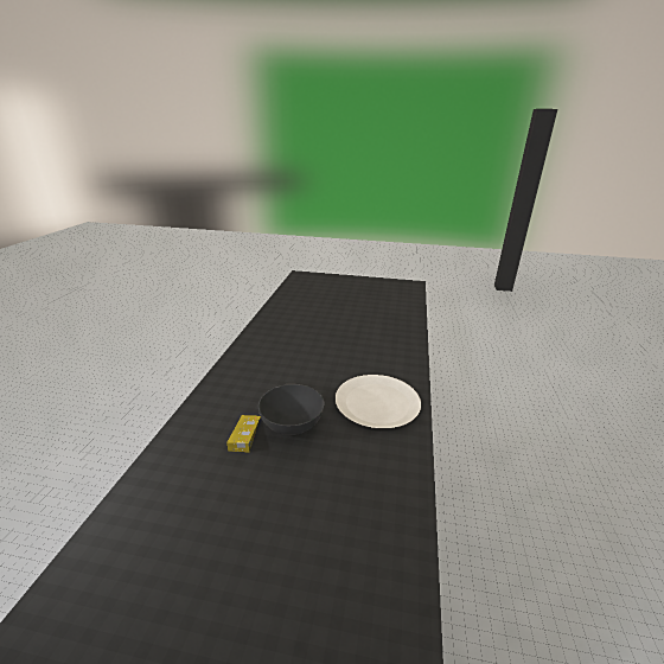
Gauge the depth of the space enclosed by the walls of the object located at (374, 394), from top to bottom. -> 1.3 cm
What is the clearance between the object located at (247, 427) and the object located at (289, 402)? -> 2.7 cm
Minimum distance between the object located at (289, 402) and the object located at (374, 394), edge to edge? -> 5.7 cm
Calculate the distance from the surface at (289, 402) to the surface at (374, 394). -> 24.6 cm
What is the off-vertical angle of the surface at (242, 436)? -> 79°
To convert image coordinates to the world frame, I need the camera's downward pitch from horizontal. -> 28°
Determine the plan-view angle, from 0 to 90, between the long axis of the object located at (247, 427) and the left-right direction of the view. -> 87°
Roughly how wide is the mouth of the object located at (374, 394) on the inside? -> 23.2 cm
